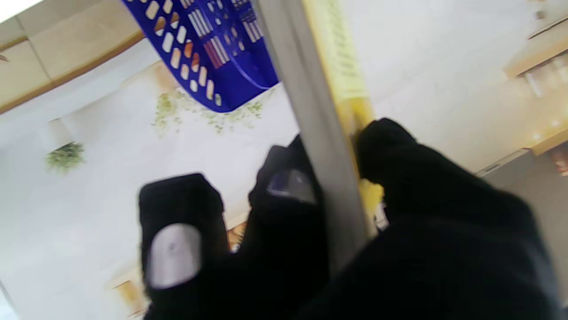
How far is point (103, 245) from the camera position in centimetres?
56.0

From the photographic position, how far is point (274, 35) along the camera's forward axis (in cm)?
7.0

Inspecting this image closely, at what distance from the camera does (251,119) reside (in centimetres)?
56.9

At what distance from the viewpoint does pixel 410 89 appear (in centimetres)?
52.8

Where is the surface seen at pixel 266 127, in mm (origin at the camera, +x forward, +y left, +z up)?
(574, 33, 79)

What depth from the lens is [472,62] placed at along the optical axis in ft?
1.655

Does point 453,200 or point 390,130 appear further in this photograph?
point 390,130

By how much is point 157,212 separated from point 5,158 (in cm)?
69.5

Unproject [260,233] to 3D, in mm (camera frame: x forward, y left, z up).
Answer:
(74, 6, -22)

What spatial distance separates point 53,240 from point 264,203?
717mm

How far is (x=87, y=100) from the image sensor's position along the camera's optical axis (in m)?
0.509

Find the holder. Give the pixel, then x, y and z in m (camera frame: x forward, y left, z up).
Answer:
(213, 44), at (0.351, 0.097, 0.169)

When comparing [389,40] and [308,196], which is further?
[389,40]

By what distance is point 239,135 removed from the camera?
1.864 ft

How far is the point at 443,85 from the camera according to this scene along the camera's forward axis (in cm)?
51.4

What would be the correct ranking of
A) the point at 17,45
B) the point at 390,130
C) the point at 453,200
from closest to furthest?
the point at 453,200 < the point at 390,130 < the point at 17,45

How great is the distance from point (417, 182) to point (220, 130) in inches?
20.59

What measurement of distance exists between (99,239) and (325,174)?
0.671 meters
